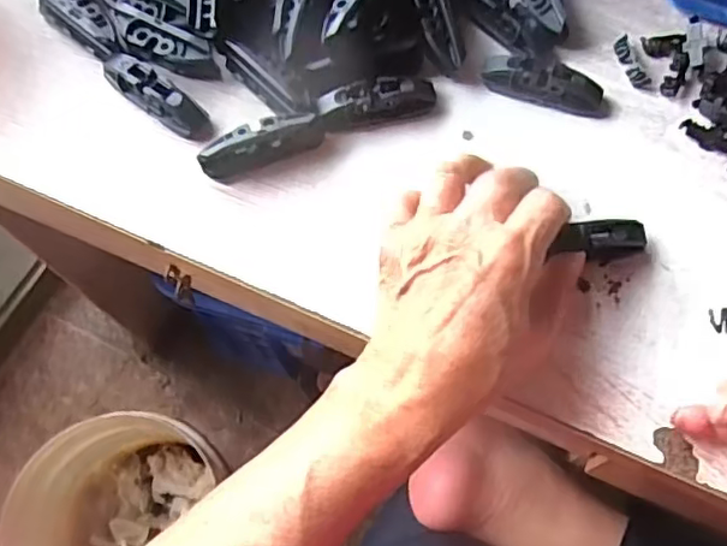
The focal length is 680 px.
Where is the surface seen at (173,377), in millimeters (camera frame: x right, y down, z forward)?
(-310, 172, 1147)

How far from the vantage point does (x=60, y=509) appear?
927 mm

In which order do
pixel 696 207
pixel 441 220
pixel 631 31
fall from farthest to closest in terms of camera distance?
1. pixel 631 31
2. pixel 696 207
3. pixel 441 220

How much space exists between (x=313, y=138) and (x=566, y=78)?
0.503ft

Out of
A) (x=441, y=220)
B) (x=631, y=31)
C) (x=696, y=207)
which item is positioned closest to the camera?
(x=441, y=220)

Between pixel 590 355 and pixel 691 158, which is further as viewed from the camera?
pixel 691 158

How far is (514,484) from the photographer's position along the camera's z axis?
50.1cm

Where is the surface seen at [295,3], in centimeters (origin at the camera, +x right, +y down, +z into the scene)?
(-3.9, -15.8, 40.8)

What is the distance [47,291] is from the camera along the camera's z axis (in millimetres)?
1178

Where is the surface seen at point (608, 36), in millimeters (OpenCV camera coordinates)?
(156, -150, 430)

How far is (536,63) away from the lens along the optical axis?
0.408 meters

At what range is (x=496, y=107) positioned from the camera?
41.4cm

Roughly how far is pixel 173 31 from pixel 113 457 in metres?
0.739

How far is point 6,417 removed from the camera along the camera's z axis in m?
1.141

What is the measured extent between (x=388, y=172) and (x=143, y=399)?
853mm

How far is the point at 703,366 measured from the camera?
34.5 centimetres

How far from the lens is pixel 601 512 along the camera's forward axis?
1.629 ft

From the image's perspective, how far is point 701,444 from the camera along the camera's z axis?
332 millimetres

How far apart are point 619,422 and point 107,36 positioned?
36.3 centimetres

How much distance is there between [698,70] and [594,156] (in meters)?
0.090

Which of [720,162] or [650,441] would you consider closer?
[650,441]

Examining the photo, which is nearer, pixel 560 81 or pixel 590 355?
pixel 590 355

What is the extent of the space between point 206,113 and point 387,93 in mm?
109
